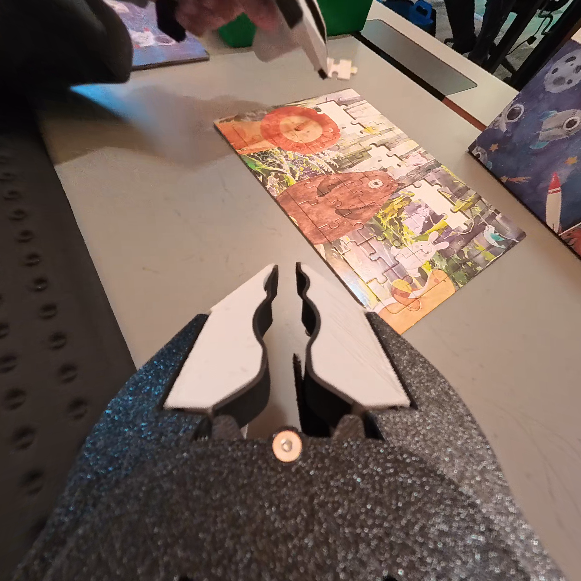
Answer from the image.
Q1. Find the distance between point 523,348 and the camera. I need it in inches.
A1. Approximately 7.9 in.

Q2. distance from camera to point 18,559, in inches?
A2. 4.0 in.

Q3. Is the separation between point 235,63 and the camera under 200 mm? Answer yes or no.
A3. No.

